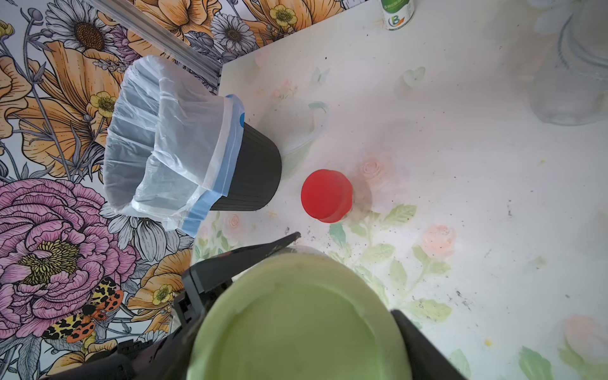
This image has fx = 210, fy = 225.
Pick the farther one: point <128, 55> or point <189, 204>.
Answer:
It would be point <128, 55>.
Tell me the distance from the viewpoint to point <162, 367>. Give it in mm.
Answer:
Roughly 63 millimetres.
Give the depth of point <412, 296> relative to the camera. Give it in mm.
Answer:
Point <412, 296> sits about 328 millimetres away.
